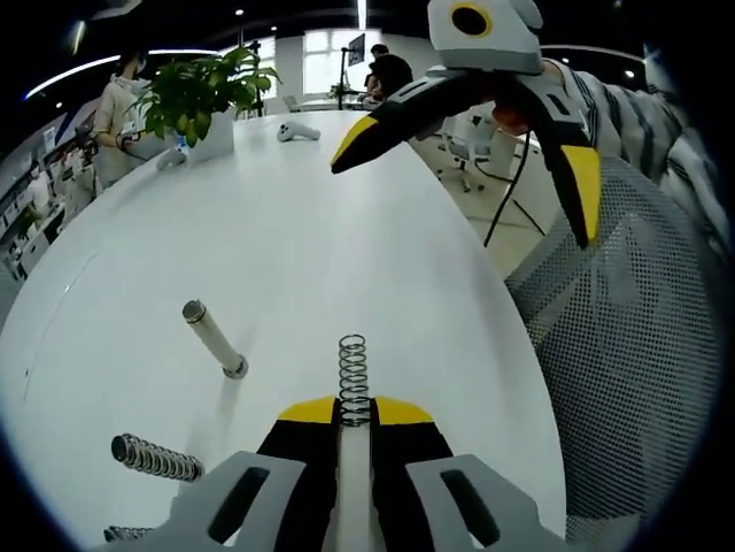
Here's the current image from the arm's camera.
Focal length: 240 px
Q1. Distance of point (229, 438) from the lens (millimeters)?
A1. 100 mm.

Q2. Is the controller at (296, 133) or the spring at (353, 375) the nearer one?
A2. The spring.

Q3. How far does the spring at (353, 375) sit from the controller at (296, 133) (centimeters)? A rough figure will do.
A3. 64 cm.

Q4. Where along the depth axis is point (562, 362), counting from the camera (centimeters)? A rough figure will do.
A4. 15 cm.

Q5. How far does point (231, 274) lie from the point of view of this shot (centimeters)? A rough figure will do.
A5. 19 cm.

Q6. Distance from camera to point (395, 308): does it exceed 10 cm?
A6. Yep.

